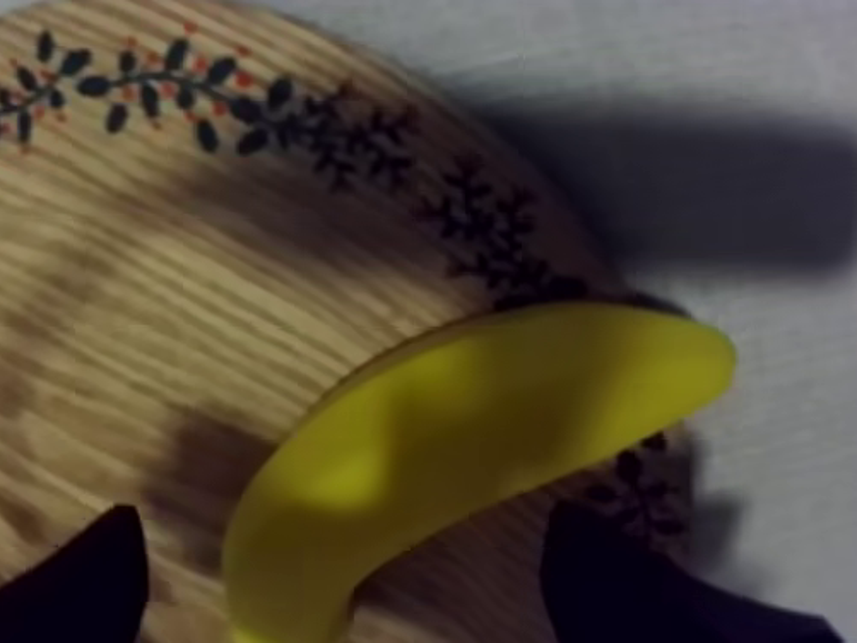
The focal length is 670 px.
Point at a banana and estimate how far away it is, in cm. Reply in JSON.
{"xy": [476, 428], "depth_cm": 12.5}
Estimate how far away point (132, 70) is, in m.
0.143
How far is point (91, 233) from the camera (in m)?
0.164
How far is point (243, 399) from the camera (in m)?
0.172
